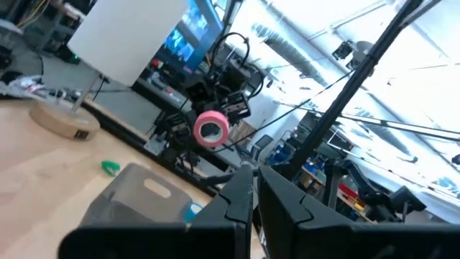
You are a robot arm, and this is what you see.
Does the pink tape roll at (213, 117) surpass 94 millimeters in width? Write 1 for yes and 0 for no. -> 0
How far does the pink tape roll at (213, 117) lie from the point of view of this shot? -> The z-distance from the camera to the pink tape roll at (213, 117) is 40.8 centimeters.
